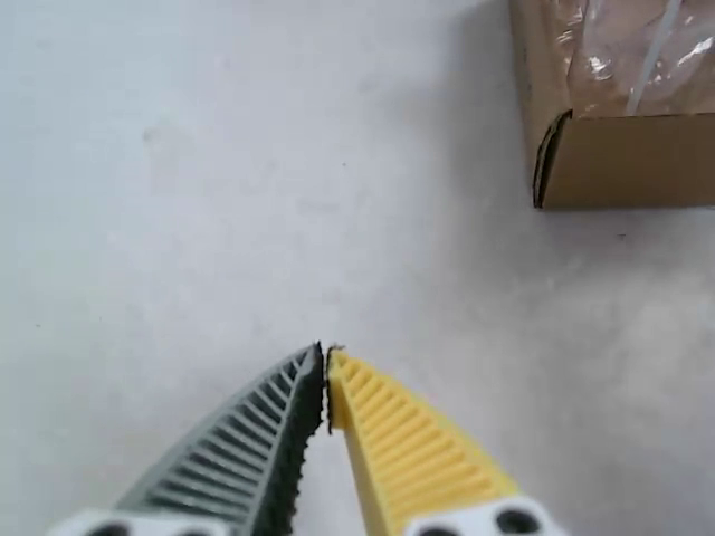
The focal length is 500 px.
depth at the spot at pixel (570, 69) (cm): 17.3
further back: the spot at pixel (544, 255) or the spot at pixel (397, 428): spot at pixel (544, 255)
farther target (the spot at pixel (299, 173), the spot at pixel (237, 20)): spot at pixel (237, 20)
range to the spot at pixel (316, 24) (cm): 30.2
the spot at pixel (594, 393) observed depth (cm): 17.3
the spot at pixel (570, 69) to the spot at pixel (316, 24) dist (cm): 17.9
